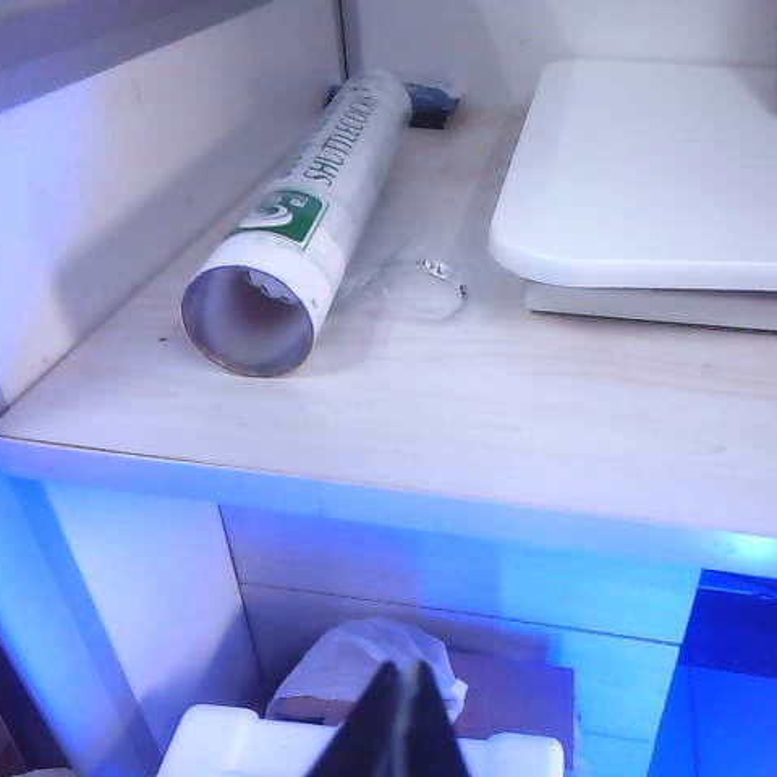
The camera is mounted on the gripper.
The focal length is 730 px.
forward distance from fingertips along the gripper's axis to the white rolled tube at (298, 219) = 13.5 inches
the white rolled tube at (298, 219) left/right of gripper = Left
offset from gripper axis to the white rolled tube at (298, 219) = Left by 3.8 inches, down by 1.4 inches
